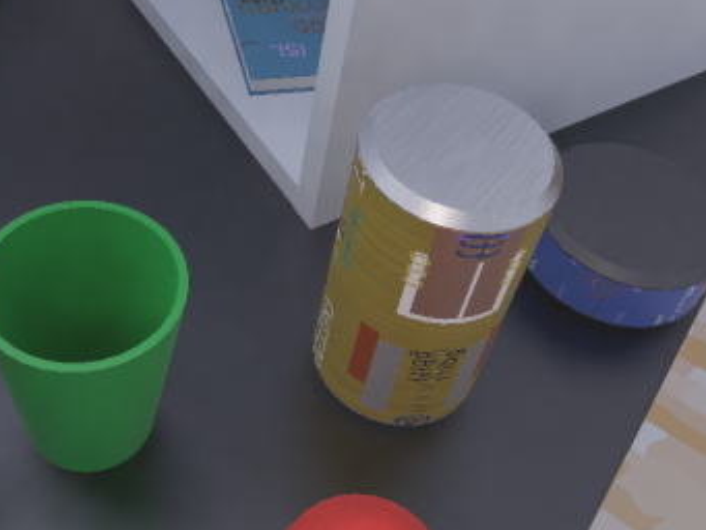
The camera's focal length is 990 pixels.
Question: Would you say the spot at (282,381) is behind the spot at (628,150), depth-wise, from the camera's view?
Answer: no

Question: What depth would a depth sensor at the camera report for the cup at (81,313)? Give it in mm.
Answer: 360

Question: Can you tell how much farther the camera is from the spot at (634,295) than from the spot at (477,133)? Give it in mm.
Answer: 97

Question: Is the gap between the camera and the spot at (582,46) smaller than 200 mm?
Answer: no

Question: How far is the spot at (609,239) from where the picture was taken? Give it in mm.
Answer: 420

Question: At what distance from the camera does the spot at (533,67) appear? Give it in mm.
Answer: 453

